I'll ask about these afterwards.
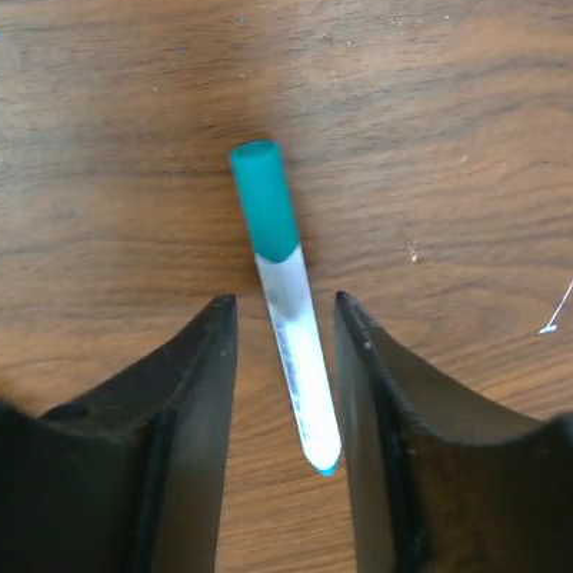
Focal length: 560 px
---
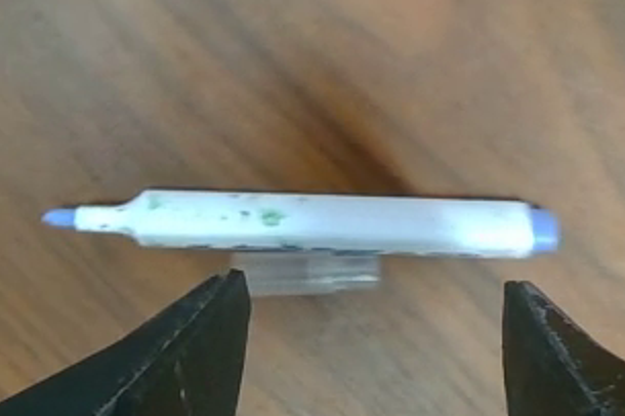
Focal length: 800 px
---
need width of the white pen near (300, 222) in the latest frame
roughly 12 millimetres
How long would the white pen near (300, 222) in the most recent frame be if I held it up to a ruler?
roughly 114 millimetres
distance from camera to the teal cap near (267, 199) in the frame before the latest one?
roughly 143 millimetres
